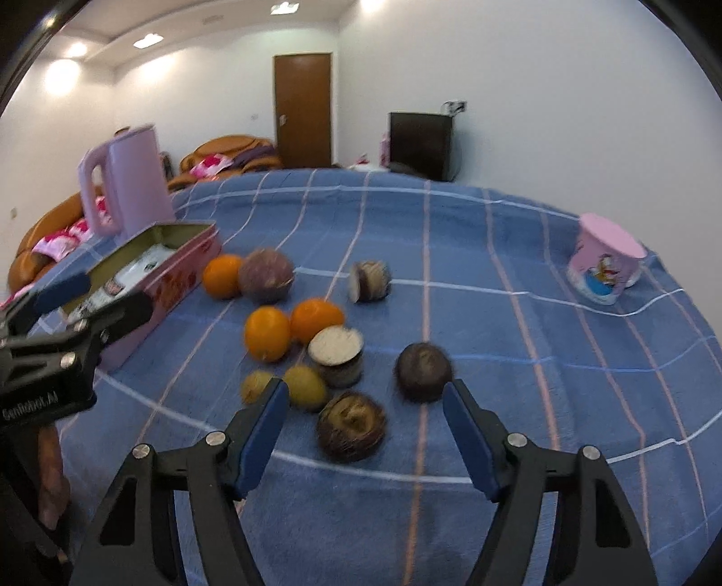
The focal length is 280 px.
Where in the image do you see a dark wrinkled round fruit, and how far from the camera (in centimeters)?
(351, 426), 12.9 centimeters

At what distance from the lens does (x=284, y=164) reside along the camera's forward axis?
3.688 m

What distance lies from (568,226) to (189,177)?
3.556m

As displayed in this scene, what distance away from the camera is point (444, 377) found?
15.8 cm

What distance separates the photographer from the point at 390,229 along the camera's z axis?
1.164 ft

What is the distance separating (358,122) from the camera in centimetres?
278.6

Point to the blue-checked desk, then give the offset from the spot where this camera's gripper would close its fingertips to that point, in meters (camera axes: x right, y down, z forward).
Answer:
(519, 325), offset (0.135, -0.024, 0.086)

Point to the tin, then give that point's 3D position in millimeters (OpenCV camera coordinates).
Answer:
(181,271), at (-184, -40, 233)

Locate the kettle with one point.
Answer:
[127, 180]

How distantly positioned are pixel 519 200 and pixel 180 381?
45.5 centimetres

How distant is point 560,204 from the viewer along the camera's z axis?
86.9 centimetres

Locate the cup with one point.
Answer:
(603, 262)

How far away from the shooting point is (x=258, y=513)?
0.347ft

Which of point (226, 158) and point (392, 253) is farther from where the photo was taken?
point (226, 158)

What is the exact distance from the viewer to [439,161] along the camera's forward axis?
4.564ft

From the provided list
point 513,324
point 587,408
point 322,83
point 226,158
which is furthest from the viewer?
point 322,83

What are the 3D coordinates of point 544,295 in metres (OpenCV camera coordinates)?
(0.195, -0.017, 0.254)

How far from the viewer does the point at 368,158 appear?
8.986ft

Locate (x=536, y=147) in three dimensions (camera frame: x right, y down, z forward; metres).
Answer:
(0.752, -0.712, 0.882)

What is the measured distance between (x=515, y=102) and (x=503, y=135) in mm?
196

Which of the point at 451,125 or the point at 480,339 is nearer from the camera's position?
the point at 480,339

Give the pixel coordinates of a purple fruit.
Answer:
(265,276)

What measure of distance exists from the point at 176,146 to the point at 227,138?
0.873 meters
